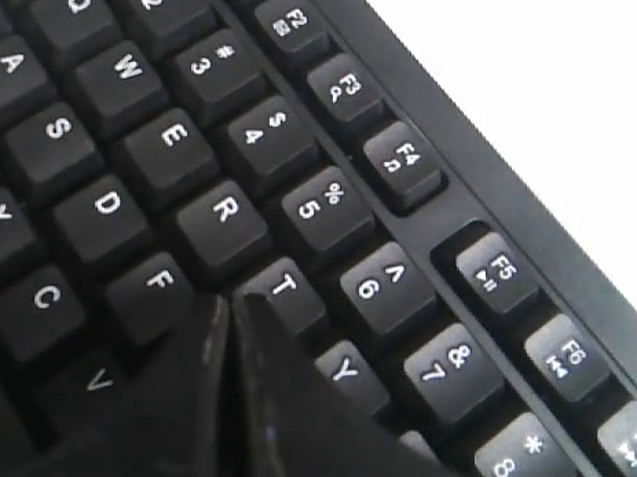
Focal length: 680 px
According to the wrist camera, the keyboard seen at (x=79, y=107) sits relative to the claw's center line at 4.0 cm up.
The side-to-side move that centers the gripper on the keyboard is 3.0 cm to the left.
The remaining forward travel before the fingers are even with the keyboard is 3.7 cm.
